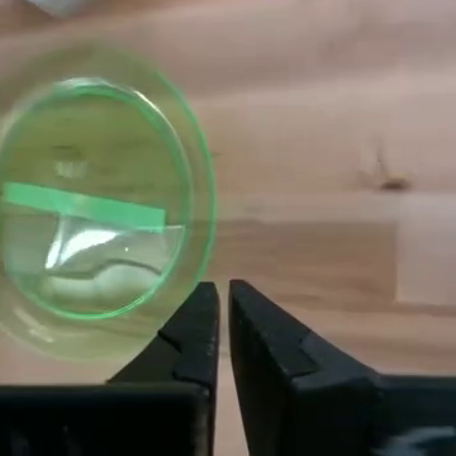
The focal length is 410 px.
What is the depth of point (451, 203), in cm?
16.2
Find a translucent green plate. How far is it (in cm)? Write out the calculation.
Position in the image: (82, 217)
Opposite edges: (60, 356), (109, 48)
Span in the image = sqrt((109 - 60)^2 + (356 - 48)^2) = 312 px
Actual span ≈ 16.8 cm
Distance = focal length * actual span / span in the image = 410 * 16.8 / 312 = 22.1 cm
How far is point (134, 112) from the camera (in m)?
0.21
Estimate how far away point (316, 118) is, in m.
0.18
